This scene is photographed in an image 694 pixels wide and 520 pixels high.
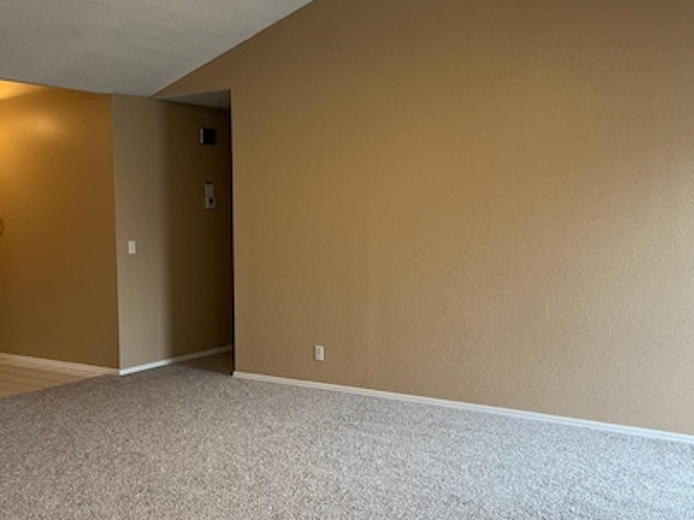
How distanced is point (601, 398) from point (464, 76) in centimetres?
235

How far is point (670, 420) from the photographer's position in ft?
14.5

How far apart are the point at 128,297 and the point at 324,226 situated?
1.98m

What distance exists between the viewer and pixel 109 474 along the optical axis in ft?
12.6

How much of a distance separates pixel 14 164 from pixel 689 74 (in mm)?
5761

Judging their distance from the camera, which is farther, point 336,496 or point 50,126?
point 50,126

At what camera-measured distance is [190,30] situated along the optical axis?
17.7 ft

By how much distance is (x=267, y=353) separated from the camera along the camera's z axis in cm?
600

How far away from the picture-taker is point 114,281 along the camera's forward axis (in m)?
6.20

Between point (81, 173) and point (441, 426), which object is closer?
point (441, 426)

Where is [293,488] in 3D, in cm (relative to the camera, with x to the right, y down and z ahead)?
(-28, 117, 365)

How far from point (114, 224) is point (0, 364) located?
206cm

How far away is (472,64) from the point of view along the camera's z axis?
16.3 ft

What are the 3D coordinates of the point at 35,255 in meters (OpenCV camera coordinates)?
(-2.97, -0.04, 6.72)

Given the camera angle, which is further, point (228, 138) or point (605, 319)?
point (228, 138)

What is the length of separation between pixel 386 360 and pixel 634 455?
6.19ft

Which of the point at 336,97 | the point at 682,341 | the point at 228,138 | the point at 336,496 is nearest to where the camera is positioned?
the point at 336,496

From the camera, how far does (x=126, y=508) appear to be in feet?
11.1

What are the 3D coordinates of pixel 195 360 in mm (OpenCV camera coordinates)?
(-1475, 980, 6897)

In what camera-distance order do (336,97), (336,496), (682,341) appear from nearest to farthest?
(336,496), (682,341), (336,97)

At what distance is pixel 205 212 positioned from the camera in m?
7.11

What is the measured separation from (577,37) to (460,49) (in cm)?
79

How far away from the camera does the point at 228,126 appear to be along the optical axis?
734cm
